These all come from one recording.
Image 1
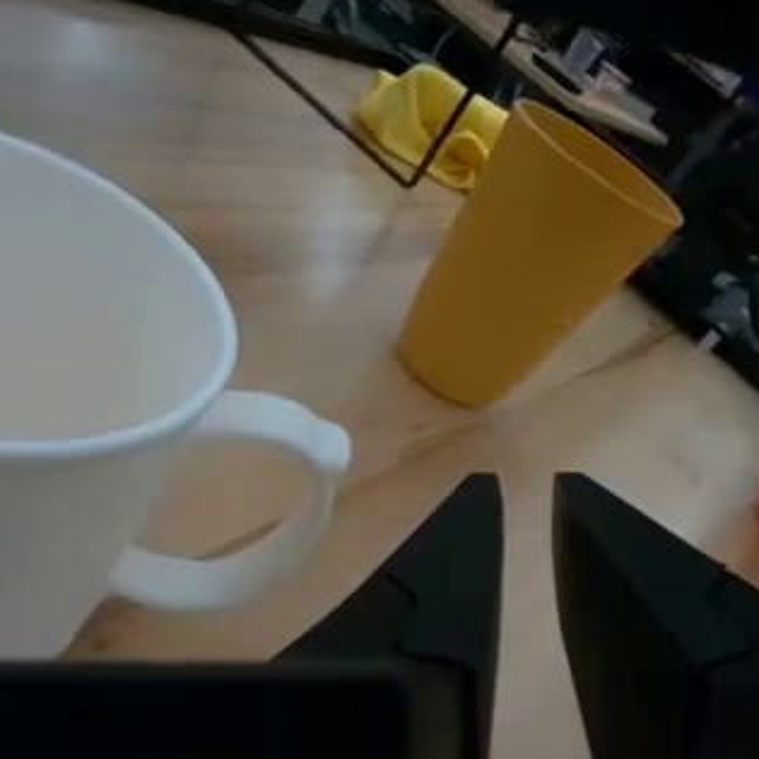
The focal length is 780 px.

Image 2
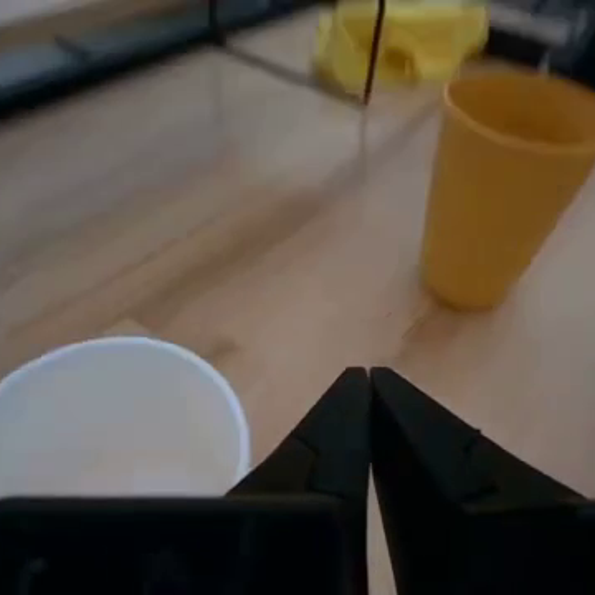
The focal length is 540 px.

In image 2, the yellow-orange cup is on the right.
